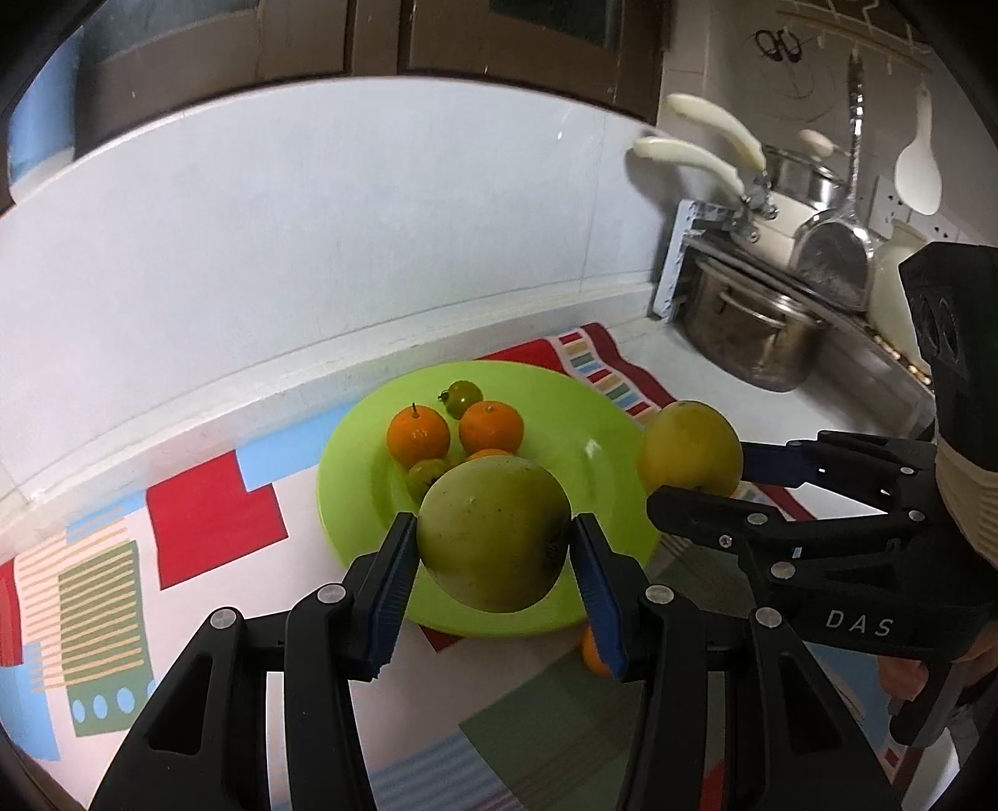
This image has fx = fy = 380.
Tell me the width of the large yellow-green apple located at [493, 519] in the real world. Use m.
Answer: 0.044 meters, roughly.
